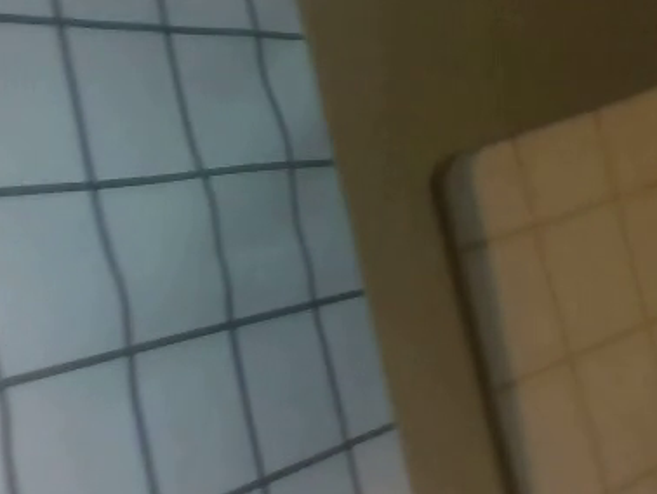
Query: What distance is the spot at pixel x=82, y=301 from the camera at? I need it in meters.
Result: roughly 0.298 m
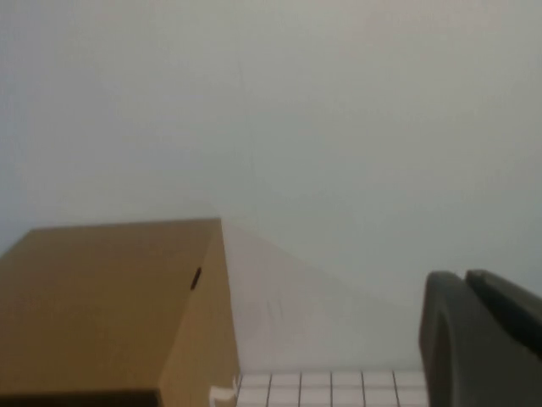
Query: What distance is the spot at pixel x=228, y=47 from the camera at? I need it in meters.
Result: roughly 0.627 m
